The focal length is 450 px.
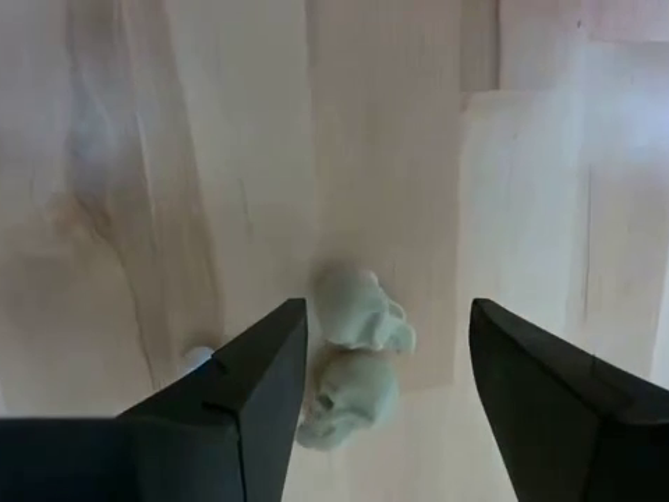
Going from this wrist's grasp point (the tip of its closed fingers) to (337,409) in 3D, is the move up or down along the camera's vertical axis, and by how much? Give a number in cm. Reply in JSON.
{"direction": "down", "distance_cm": 2.8}

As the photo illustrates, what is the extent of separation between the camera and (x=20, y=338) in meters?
0.122

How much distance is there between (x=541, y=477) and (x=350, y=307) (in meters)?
0.071

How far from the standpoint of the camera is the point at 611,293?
164 mm

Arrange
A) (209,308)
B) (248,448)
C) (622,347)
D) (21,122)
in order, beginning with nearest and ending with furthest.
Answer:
(248,448), (21,122), (209,308), (622,347)

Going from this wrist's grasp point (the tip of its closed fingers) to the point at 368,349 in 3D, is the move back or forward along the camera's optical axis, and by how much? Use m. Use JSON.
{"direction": "forward", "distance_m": 0.033}

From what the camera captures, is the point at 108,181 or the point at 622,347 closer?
the point at 108,181

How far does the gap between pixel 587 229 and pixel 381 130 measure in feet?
0.274

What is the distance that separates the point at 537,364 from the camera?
7.4 cm

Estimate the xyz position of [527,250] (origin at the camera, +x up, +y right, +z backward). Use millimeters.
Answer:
(0, 65, -151)

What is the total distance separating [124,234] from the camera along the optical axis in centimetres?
12.2

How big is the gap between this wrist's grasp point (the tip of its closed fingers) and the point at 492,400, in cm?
2.7

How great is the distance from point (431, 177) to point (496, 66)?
0.126 ft

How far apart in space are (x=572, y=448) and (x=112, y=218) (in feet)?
0.373

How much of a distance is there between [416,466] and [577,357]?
107 millimetres

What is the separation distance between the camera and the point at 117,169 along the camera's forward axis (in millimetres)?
117

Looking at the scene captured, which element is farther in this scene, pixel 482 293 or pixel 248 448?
pixel 482 293

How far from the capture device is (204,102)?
118mm

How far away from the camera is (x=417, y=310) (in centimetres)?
14.7

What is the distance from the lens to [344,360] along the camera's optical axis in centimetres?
14.1

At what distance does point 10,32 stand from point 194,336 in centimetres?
8.6

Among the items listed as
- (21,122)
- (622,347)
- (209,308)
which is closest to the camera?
(21,122)

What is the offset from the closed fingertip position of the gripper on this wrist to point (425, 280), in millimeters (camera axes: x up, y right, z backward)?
(8, 14, -36)

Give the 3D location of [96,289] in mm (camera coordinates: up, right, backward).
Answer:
(-10, -63, -123)

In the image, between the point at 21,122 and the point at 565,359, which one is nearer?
the point at 565,359

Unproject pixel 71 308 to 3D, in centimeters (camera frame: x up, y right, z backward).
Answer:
(-1.5, -6.9, -12.3)

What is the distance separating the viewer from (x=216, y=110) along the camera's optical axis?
0.119m
